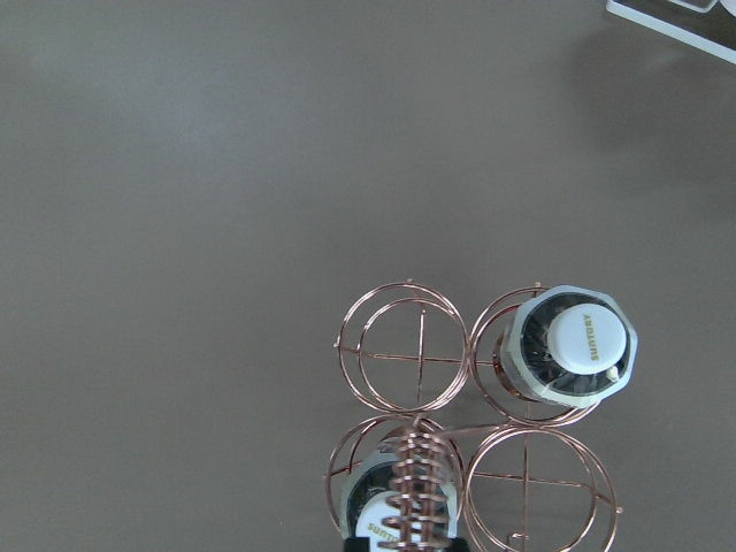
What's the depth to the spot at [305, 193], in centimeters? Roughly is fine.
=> 55
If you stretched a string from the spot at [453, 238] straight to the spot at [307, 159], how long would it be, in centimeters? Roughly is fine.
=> 17
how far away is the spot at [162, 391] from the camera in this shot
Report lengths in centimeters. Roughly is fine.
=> 55
